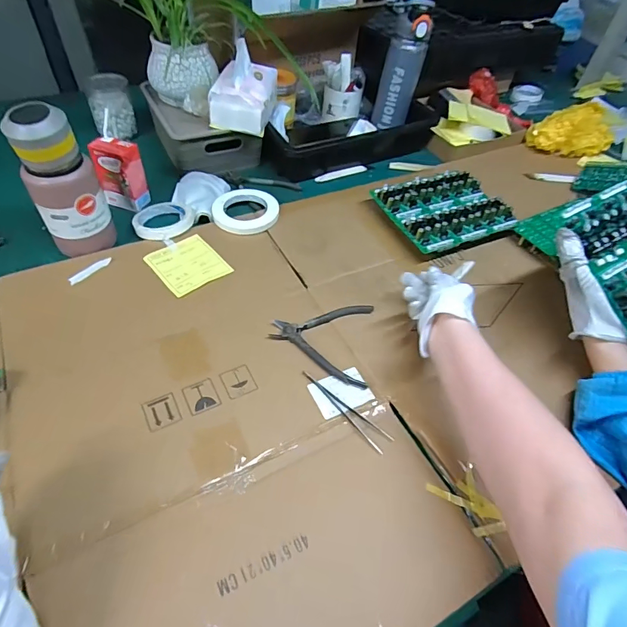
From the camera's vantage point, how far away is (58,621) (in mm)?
333

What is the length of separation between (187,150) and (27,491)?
58.9 cm

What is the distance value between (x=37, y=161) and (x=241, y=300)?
31.7cm

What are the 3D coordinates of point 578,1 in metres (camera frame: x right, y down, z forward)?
(0.815, -0.960, 1.283)

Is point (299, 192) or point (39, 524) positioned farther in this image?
point (299, 192)

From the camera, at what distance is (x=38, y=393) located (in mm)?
471

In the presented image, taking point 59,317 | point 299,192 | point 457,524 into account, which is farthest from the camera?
point 299,192

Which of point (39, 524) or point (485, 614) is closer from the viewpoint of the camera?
point (39, 524)

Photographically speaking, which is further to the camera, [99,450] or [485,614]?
[485,614]

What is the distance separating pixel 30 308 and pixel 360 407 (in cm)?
45.9

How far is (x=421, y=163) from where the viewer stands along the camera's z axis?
89.6cm

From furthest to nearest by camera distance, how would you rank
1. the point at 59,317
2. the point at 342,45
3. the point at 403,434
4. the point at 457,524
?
the point at 342,45 > the point at 59,317 > the point at 403,434 > the point at 457,524

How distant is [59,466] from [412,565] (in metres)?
0.368

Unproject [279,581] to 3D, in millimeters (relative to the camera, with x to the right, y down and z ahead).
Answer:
(-31, 246, 370)

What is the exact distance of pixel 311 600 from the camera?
36.3cm

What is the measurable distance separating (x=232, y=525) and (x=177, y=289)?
33.5cm

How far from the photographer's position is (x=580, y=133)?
0.912 m

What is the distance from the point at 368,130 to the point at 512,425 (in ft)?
2.190

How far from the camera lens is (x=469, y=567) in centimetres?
39.1

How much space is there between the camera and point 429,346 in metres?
0.474

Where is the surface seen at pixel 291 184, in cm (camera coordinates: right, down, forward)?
(-4.3, -25.1, 79.6)

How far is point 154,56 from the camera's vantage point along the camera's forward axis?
0.751 metres

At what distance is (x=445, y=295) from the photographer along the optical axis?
48.3 cm
